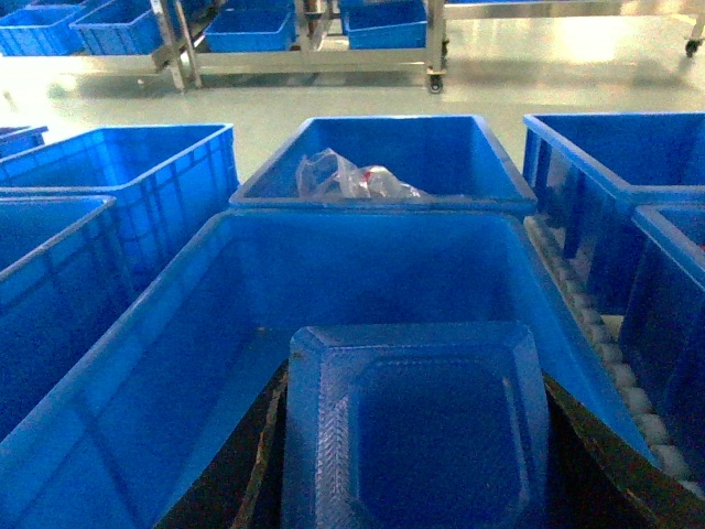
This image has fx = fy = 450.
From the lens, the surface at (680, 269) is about 38.8 cm away.
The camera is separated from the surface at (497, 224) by 45.9 cm.
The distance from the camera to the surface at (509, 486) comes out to 7.0 cm.
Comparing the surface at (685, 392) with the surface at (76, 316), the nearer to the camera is the surface at (685, 392).
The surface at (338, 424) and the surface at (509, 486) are 2.9 cm apart.
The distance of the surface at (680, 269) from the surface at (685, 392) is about 11.0 cm.
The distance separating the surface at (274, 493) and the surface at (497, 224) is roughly 42.7 cm.
